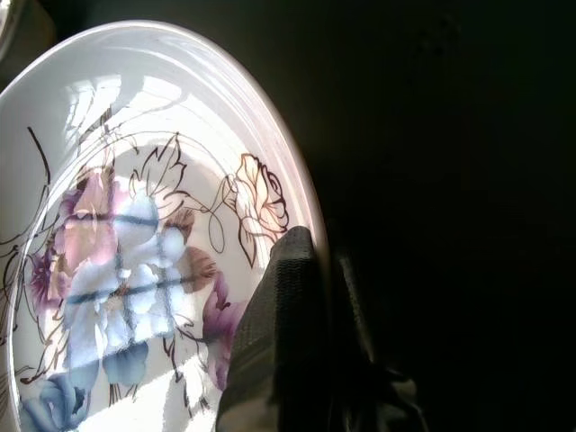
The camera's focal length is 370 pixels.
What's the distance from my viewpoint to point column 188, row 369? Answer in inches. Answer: Point column 188, row 369 sits about 4.9 in away.
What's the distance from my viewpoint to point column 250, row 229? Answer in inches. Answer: Point column 250, row 229 sits about 4.6 in away.
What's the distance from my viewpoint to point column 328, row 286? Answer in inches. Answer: Point column 328, row 286 sits about 2.9 in away.
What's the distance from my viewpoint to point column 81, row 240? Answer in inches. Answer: Point column 81, row 240 sits about 6.1 in away.
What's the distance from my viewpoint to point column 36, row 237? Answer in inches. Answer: Point column 36, row 237 sits about 6.6 in away.
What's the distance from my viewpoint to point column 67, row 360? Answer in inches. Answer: Point column 67, row 360 sits about 5.8 in away.
